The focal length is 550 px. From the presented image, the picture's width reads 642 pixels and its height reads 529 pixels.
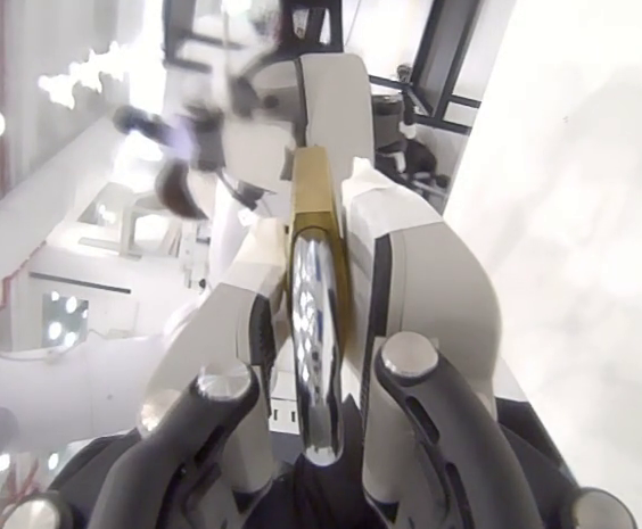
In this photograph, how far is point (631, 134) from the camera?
1.055 feet

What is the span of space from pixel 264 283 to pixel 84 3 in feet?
19.652

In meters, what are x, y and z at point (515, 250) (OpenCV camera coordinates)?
(0.161, -0.011, 0.449)

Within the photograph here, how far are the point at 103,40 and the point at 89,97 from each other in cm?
57.8

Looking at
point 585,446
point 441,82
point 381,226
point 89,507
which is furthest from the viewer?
point 441,82

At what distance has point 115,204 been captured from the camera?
5.526 metres

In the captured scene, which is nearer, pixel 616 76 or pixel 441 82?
pixel 616 76

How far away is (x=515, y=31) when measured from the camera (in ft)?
1.702

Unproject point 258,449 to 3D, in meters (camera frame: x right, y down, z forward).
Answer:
(-0.010, 0.031, 0.092)

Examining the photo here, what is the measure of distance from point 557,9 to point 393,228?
0.432 m

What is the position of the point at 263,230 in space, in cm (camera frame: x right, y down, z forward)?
(-1.3, -0.8, 12.8)

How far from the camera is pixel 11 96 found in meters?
4.691

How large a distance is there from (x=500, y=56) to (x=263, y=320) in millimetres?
529

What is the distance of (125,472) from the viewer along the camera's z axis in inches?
2.99

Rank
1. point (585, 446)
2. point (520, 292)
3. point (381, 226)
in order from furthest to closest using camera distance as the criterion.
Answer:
point (520, 292)
point (585, 446)
point (381, 226)

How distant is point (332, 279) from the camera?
11.2 cm

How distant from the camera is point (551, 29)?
1.456ft

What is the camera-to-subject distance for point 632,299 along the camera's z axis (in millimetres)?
302

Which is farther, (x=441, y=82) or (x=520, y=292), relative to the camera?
(x=441, y=82)

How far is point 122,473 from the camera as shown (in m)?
0.076

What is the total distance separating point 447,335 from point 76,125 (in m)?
6.081

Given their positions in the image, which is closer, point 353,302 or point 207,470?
point 207,470
